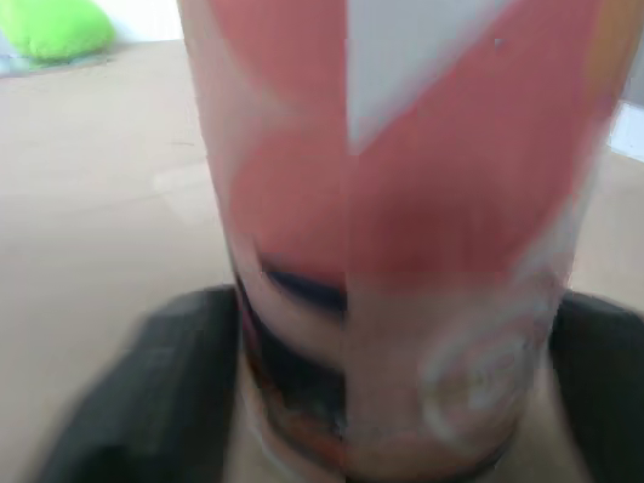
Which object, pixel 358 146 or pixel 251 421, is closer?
pixel 358 146

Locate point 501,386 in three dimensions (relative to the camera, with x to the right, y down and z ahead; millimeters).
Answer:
(28, 22, 72)

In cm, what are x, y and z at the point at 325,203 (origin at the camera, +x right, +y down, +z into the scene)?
(0.0, -0.4, 5.5)

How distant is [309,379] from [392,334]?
0.02 meters

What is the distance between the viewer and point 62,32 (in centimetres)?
42.7

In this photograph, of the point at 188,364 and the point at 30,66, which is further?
the point at 30,66

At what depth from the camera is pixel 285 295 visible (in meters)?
0.06

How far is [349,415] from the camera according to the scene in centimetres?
7.0

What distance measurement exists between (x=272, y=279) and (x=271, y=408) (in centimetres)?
3.0

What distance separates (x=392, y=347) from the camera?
0.06m

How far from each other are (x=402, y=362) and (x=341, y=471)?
2.8 cm

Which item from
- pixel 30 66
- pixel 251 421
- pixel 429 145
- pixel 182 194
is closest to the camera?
pixel 429 145

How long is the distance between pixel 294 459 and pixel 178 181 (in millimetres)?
147

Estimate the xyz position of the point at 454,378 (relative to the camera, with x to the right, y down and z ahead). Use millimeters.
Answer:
(19, 19, 67)

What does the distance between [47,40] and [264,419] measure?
0.46 m

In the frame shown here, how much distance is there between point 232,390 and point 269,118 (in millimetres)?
50

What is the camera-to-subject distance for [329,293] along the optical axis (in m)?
0.06

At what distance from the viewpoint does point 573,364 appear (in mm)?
73

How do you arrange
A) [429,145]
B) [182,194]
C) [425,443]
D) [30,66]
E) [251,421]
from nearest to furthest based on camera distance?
[429,145] → [425,443] → [251,421] → [182,194] → [30,66]

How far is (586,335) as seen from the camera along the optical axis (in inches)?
2.87

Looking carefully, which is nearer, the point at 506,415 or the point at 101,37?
the point at 506,415

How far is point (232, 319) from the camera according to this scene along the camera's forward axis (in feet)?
0.27

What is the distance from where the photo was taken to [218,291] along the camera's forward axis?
0.09 meters
